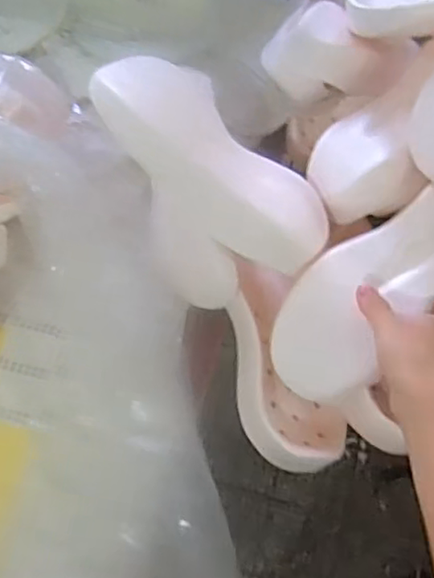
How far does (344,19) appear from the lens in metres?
0.641

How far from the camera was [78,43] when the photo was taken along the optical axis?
0.800 m

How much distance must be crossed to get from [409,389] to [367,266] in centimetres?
14.3

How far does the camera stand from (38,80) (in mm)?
721

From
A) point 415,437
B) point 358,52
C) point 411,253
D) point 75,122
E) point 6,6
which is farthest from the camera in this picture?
point 6,6

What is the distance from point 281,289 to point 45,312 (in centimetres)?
22.6

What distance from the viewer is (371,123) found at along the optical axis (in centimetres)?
60.4

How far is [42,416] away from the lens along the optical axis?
60.7 centimetres

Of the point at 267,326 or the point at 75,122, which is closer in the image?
the point at 267,326

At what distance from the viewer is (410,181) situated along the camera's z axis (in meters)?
0.583

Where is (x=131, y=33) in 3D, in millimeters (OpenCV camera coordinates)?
(-112, -335, 806)

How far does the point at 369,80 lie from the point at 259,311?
275mm

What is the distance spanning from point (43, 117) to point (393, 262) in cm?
41.0

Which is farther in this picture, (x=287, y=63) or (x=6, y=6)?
(x=6, y=6)

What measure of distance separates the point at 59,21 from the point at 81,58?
0.082 meters

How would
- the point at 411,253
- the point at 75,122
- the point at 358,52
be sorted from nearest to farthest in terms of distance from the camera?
the point at 411,253 → the point at 358,52 → the point at 75,122

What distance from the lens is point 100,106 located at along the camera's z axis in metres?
0.595

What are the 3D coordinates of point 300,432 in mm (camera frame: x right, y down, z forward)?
(76, 129, 590)

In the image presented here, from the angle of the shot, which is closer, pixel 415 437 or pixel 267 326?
pixel 415 437

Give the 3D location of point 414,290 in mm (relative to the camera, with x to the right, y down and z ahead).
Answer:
(170, 0, 558)

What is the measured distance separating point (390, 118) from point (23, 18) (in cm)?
51.8

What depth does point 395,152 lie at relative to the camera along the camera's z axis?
0.580 m

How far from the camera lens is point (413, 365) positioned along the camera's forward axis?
0.462 m
